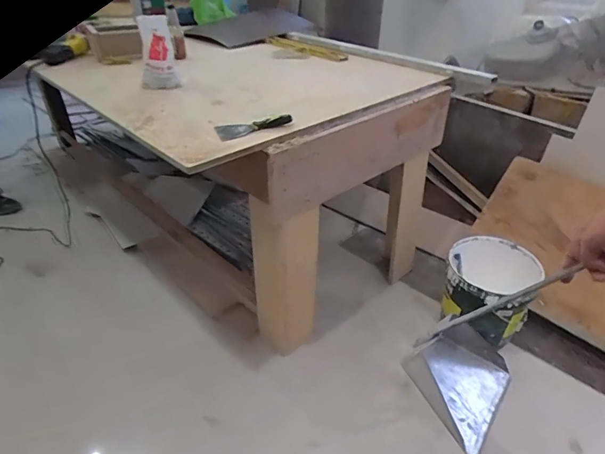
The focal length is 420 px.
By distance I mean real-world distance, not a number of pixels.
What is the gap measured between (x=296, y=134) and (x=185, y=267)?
731 mm

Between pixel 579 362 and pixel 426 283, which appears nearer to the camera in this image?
pixel 579 362

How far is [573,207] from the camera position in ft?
5.470

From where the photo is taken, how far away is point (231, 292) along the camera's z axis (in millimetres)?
1681

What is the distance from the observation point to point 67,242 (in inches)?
81.75

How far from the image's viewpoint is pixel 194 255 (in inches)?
62.77

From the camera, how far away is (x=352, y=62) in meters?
1.607

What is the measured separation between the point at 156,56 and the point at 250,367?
3.563 ft

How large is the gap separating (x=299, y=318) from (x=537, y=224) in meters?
1.019

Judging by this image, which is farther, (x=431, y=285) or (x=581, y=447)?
(x=431, y=285)

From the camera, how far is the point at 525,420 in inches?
51.80

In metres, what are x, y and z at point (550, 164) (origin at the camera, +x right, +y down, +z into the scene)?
(1.026, -0.258, 1.753)

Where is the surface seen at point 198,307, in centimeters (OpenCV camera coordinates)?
(-37.6, 29.1, 154.2)

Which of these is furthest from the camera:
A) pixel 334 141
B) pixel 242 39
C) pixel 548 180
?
pixel 242 39

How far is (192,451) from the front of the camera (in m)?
1.267

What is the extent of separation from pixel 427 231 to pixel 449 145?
1.401 ft

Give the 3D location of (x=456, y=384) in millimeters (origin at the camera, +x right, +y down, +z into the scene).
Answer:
(301, 308, 830)

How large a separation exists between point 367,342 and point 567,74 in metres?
1.491

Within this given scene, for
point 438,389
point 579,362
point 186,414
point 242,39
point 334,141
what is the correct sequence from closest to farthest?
point 438,389 < point 334,141 < point 186,414 < point 579,362 < point 242,39

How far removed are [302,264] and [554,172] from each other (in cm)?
114.0

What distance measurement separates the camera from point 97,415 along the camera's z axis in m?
1.285

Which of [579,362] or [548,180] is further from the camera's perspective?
[548,180]

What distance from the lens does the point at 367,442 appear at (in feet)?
4.281
